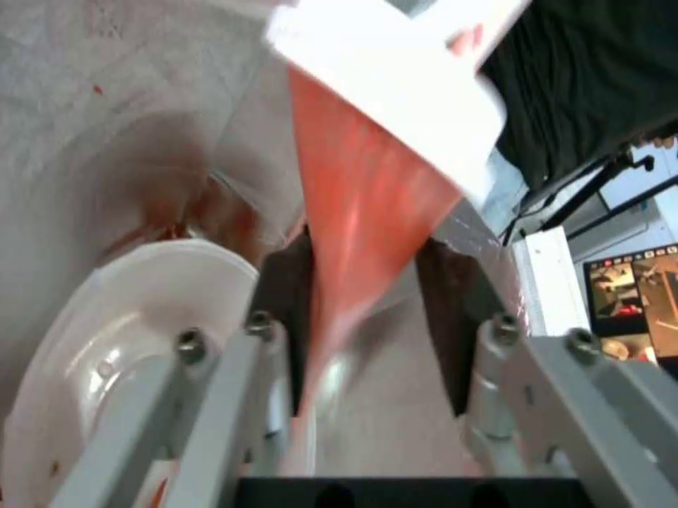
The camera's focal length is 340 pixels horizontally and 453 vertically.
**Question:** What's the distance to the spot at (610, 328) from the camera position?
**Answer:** ~1136 mm.

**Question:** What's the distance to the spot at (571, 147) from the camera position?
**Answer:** ~725 mm.

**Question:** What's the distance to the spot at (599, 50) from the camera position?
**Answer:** ~631 mm.

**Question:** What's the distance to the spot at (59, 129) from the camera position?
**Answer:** ~198 mm.

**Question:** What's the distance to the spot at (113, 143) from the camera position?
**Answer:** ~234 mm.

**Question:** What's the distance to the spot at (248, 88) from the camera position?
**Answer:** ~256 mm.

